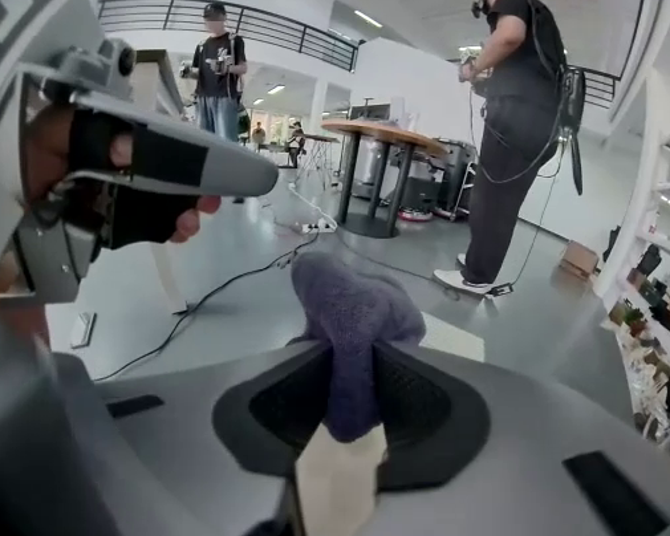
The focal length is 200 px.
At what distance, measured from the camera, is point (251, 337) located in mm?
612

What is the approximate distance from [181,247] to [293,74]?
522.0 centimetres

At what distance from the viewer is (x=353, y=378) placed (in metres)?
0.111

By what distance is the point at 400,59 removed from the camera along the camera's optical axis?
2628mm

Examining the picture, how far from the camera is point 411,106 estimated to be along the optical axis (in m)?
2.857

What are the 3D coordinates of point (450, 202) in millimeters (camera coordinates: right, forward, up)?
(1479, 2223, 817)

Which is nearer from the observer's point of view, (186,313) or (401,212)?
(186,313)

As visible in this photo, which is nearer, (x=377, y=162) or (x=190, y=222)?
(x=190, y=222)

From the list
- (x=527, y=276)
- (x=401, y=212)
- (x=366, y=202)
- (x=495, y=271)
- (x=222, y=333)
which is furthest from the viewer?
(x=366, y=202)

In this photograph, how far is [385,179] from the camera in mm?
2045

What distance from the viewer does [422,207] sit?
6.463 feet

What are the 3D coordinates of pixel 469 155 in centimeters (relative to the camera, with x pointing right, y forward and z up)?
(168.2, 194.5, 137.5)

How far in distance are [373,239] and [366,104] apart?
3.711 m

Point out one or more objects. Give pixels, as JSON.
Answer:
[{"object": "cloth", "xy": [349, 299]}]

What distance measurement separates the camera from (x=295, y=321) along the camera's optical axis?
2.298 feet

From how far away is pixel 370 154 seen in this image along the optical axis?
219.1cm

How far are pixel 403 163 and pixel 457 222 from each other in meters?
1.574

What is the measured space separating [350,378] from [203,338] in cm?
64.2
